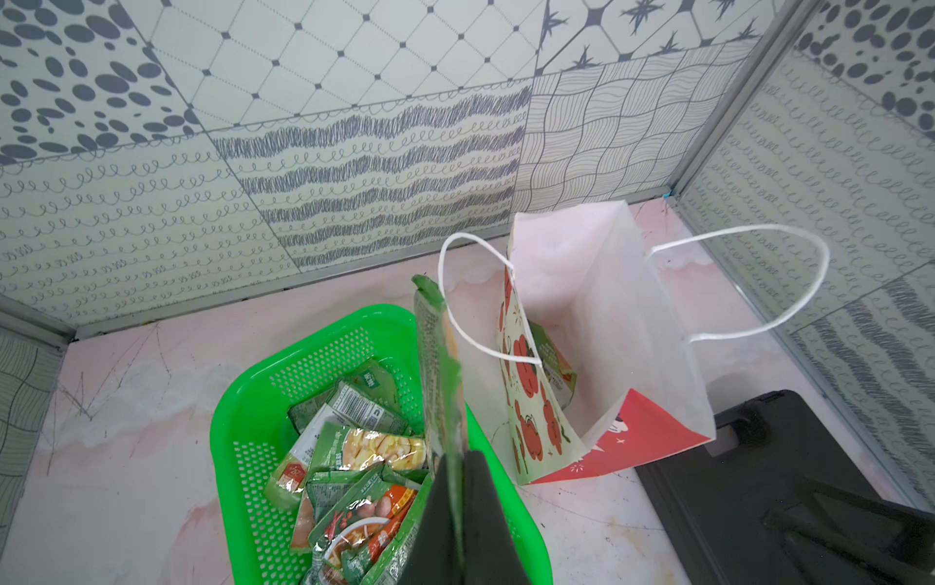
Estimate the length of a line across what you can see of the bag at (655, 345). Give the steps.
Physical span ~ 20.9 cm
Opposite edges: (616, 202), (684, 450)
Span in pixels = sqrt((684 - 616)**2 + (450 - 202)**2) = 257 px
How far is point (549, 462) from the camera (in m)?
0.298
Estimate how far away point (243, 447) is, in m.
0.384
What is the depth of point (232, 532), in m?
0.323
